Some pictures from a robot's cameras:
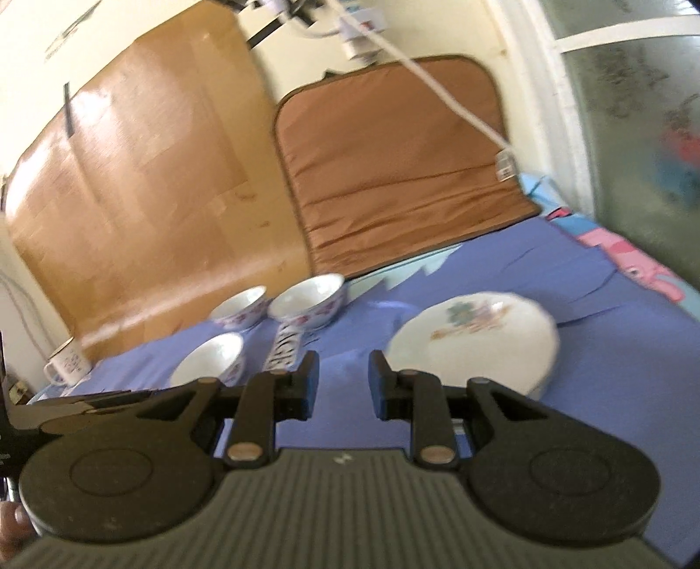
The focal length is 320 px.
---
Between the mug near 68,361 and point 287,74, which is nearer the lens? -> Point 287,74.
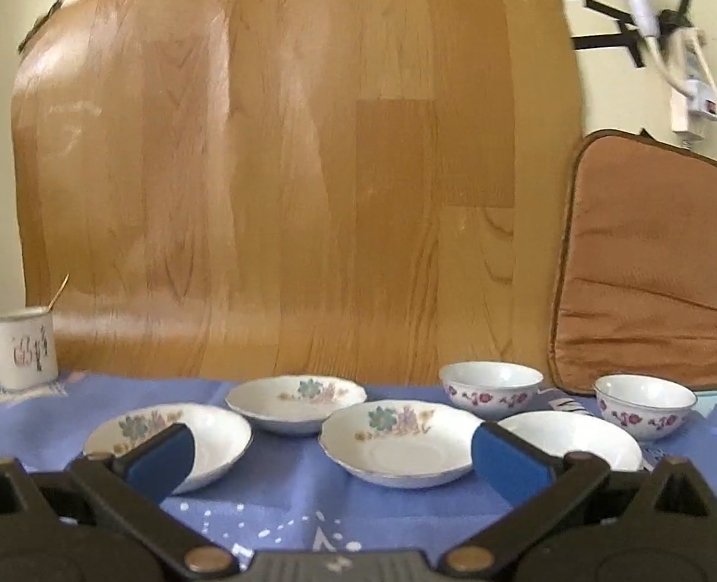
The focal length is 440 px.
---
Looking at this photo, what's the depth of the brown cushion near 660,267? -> 0.443 metres.
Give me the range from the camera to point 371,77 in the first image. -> 0.417 metres.
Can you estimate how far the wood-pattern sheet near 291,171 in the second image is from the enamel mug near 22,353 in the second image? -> 0.366 metres.
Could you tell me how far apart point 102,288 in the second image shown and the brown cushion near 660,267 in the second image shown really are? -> 0.704 metres.
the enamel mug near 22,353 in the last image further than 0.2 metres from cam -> Yes.
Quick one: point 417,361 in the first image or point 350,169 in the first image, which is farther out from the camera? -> Point 350,169 in the first image.
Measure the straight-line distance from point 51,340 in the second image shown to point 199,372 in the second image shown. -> 0.186 metres.
